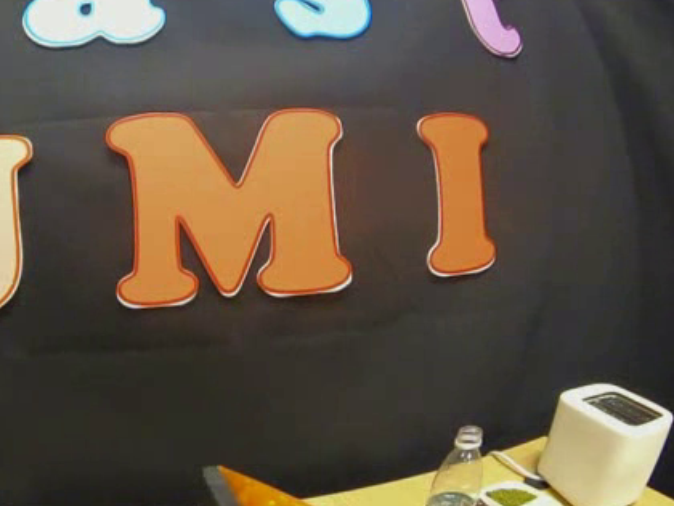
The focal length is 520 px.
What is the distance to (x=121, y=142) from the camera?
0.701m

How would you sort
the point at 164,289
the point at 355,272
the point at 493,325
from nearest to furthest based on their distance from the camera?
the point at 164,289 → the point at 355,272 → the point at 493,325

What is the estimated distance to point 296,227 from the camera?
0.792m

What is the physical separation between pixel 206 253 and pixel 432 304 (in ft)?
1.367

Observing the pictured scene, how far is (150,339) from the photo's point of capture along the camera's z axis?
71.2 centimetres

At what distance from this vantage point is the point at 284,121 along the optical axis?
2.605 feet

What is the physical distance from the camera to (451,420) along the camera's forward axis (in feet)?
3.044

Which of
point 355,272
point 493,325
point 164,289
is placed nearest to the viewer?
point 164,289

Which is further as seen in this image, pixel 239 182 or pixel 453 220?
pixel 453 220

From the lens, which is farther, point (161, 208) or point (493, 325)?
point (493, 325)

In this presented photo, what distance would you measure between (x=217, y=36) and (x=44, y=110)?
0.324m

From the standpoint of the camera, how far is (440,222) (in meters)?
0.915

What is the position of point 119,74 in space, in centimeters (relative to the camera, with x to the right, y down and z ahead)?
(-31.9, -32.6, 71.7)

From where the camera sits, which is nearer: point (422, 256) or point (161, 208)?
point (161, 208)

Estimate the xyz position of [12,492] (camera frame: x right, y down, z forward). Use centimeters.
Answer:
(-47.5, 46.3, 63.1)

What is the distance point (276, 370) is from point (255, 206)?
286mm

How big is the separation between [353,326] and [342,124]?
36.5 centimetres

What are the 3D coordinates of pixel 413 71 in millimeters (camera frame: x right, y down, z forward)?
(175, -361, 910)

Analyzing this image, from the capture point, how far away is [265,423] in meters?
0.783

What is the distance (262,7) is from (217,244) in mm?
479

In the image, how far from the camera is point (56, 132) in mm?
675

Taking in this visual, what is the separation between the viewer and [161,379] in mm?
719

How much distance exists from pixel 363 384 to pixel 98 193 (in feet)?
1.826
